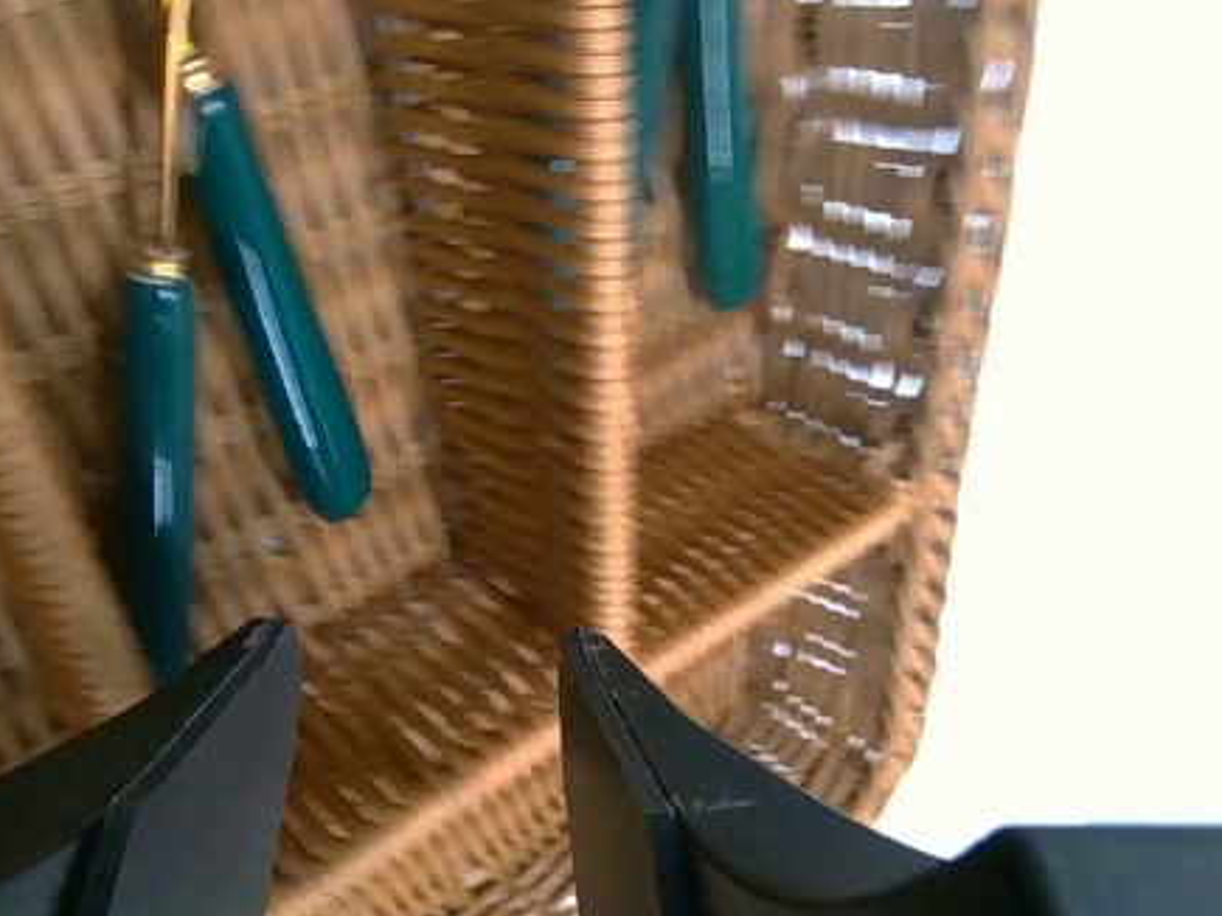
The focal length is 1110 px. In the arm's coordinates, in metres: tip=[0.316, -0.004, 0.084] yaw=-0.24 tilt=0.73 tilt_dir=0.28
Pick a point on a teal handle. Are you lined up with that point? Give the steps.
Teal handle: pixel (290, 352)
Where the gripper would land if lowered straight down: (200, 462)
Gap right in the image: about 0.013 m
Gap up in the image: about 0.022 m
Image right, in the arm's axes = (cos(yaw), sin(yaw)) = (cos(-0.24), sin(-0.24)) = (0.971, -0.238)
Image up, in the arm's axes = (-sin(yaw), cos(yaw)) = (0.238, 0.971)
Move = gap right * image right + gap up * image up = 0.013 * (0.971, -0.238) + 0.022 * (0.238, 0.971) = (0.018, 0.018) m
Goal = tip + move = (0.316, -0.004) + (0.018, 0.018) = (0.334, 0.014) m
Distance to move = sqrt(0.018^2 + 0.018^2) = 0.025 m
Lined up (within 0.02 m)? 0.025 >= 0.02, so no
